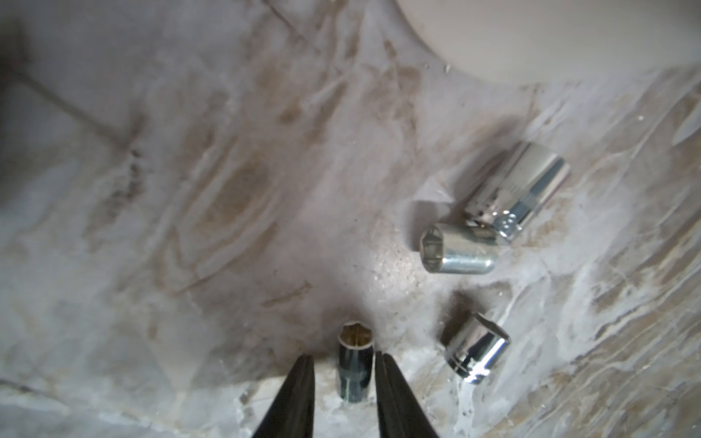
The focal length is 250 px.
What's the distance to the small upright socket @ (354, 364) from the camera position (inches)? 3.5 inches
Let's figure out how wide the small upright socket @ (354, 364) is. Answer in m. 0.013 metres
